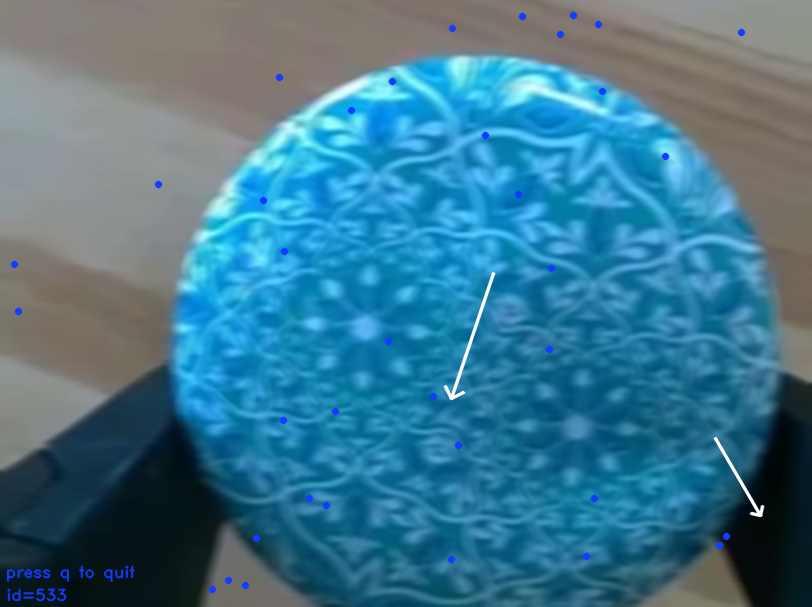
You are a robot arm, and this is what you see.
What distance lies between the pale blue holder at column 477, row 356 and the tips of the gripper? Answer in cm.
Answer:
approximately 3.4 centimeters
